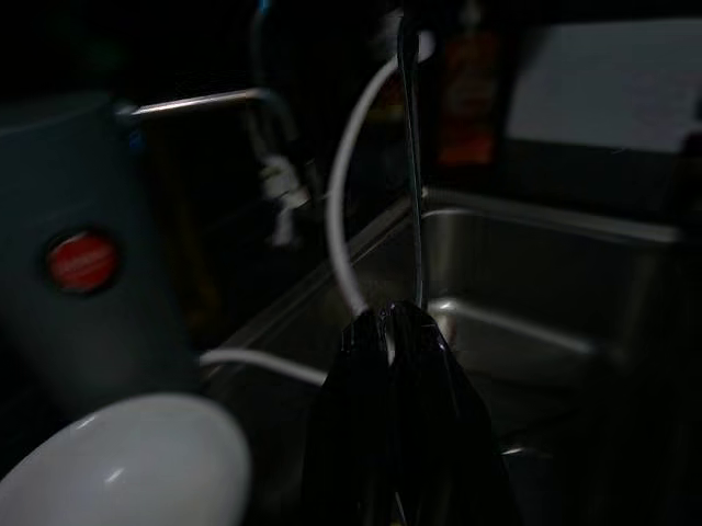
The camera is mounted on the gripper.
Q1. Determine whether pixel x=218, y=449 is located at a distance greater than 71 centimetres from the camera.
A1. No.

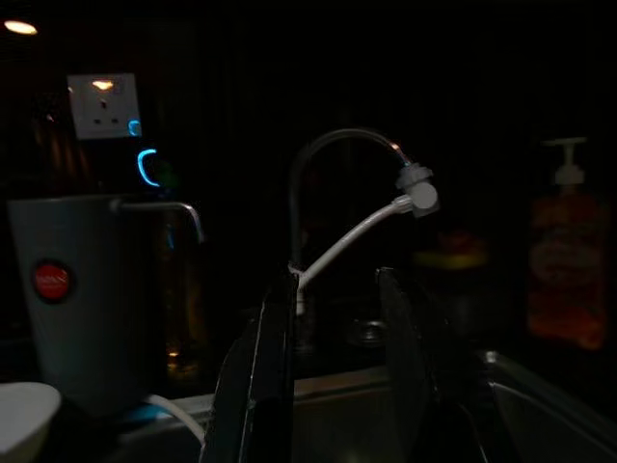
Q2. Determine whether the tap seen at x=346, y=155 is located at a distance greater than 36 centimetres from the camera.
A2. Yes.

